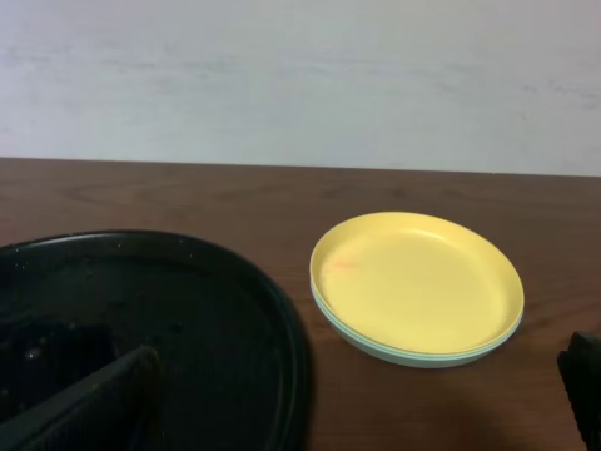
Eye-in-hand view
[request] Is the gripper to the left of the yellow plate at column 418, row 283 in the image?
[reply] Yes.
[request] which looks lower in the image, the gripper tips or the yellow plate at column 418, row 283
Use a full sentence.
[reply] The gripper tips are lower in the image.
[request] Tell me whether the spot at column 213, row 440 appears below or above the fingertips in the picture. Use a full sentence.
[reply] The spot at column 213, row 440 appears below the fingertips in the picture.
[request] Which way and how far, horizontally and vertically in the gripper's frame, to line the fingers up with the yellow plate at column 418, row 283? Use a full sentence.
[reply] Aligning the claw with the yellow plate at column 418, row 283 in gripper coordinates takes 6.0 centimeters to the right and 13.5 centimeters down.
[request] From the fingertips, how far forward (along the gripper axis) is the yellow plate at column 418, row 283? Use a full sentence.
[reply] Only counting the approach direction, the yellow plate at column 418, row 283 is forward of the fingertip plane by 24.7 centimeters.
